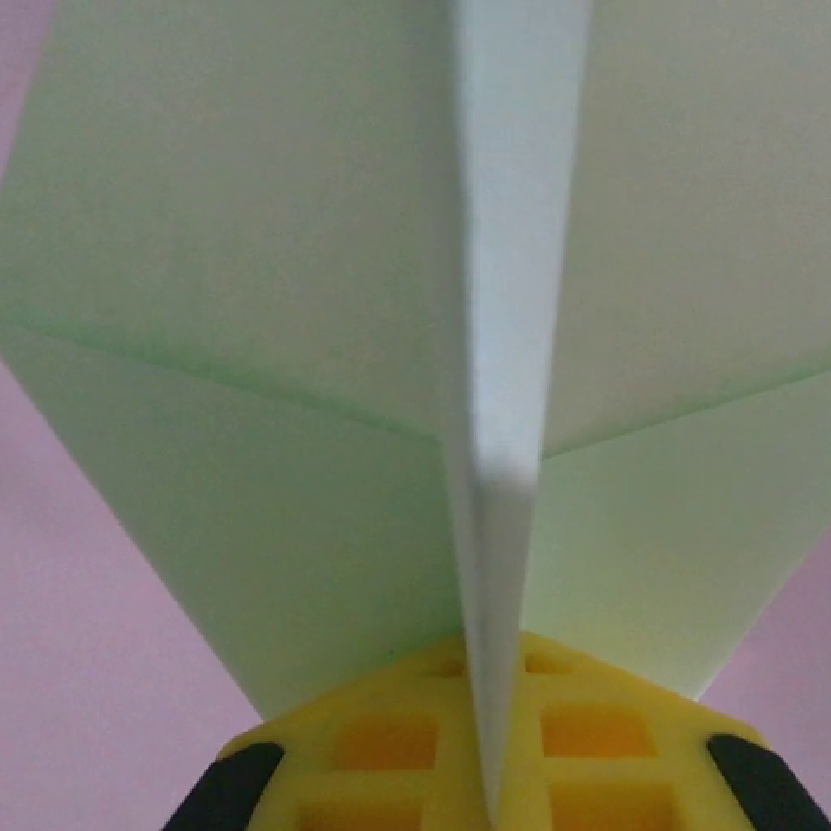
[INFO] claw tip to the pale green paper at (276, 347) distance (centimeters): 6
